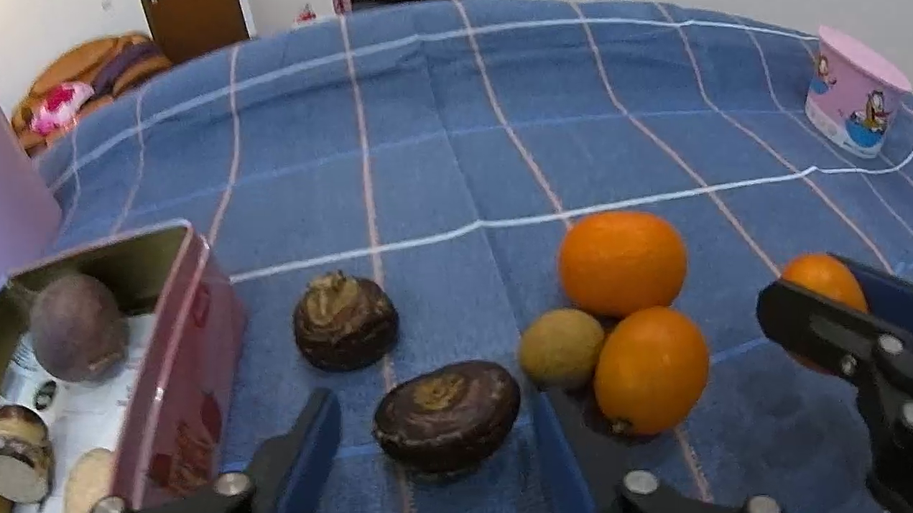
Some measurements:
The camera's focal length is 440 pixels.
(1) If things can only be pushed rightward in the camera's view, which of the flat dark brown fruit located at (x=447, y=417) or the purple-brown round fruit located at (x=77, y=327) should be pushed to widen the gap between them?
Solution: The flat dark brown fruit.
(2) Which word wrongly describes where the purple-brown round fruit located at (x=77, y=327) is relative to the flat dark brown fruit located at (x=447, y=417), left or right?
Solution: Right.
(3) In a NumPy image array indexed as img[row, col] with row 0 at the top, is the row index of the purple-brown round fruit located at (x=77, y=327) smaller than that of the flat dark brown fruit located at (x=447, y=417)?
Solution: Yes.
